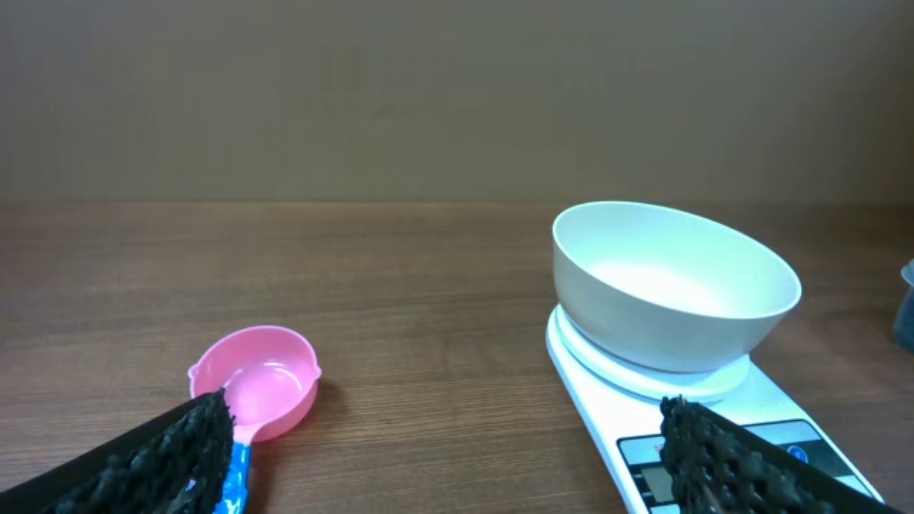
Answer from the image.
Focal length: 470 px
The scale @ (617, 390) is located 251 mm from the end effector's fingertips.
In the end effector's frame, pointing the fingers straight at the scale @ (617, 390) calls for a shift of 109 mm right and 147 mm down.
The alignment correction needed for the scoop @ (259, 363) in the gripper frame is 136 mm left and 133 mm down.
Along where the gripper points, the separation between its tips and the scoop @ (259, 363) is 183 mm.
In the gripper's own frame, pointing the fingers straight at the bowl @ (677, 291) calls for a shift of 187 mm right and 126 mm down.
